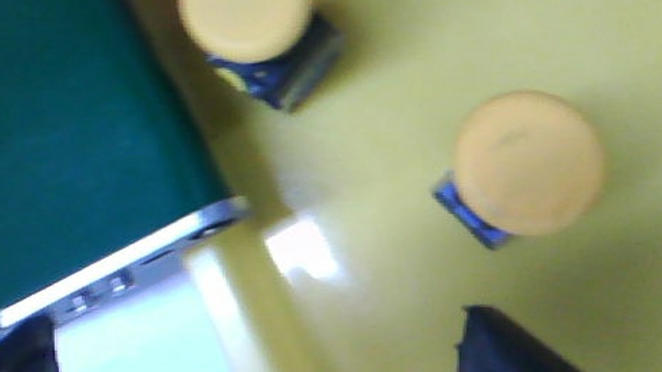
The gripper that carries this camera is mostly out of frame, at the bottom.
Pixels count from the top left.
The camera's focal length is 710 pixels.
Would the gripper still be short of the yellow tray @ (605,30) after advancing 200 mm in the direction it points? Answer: No
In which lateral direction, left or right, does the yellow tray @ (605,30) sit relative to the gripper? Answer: With the gripper as reference, the yellow tray @ (605,30) sits to the right.
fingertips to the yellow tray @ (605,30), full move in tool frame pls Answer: Using the gripper's own axes, the move from the fingertips to the yellow tray @ (605,30) is 121 mm right, 29 mm up and 161 mm forward.
